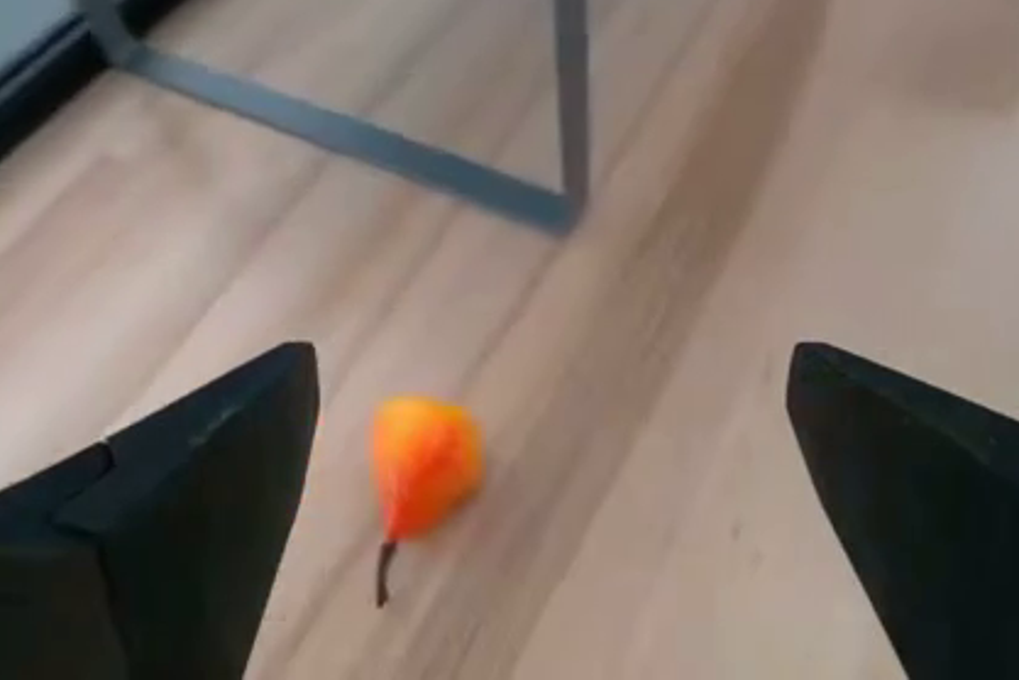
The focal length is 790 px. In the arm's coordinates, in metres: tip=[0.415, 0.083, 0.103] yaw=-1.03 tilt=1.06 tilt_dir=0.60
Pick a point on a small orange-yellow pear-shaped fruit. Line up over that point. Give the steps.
Small orange-yellow pear-shaped fruit: pixel (423, 426)
Where the gripper would land: (578, 615)
Gap right in the image ≈ -0.035 m
Gap up in the image ≈ 0.039 m
Image right, in the arm's axes = (cos(yaw), sin(yaw)) = (cos(-1.03), sin(-1.03)) = (0.515, -0.857)
Image up, in the arm's axes = (-sin(yaw), cos(yaw)) = (0.857, 0.515)
Move = gap right · image right + gap up · image up = -0.035 · (0.515, -0.857) + 0.039 · (0.857, 0.515) = (0.015, 0.050) m
Goal = tip + move = (0.415, 0.083) + (0.015, 0.050) = (0.430, 0.133) m
Length of the move = √(0.015² + 0.050²) = 0.052 m
Lined up before the move (within 0.02 m)? 0.052 ≥ 0.02, so no
